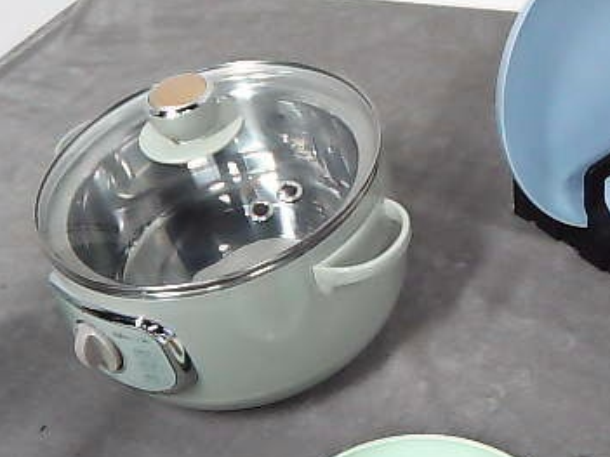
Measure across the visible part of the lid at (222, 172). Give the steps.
Actual span ~ 23.4 cm
Edges: (42, 240), (374, 116)
Span in the image = sqrt((374 - 42)**2 + (240 - 116)**2) = 354 px
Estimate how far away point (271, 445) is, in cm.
53.3
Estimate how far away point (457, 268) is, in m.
0.610
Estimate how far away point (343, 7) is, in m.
0.932
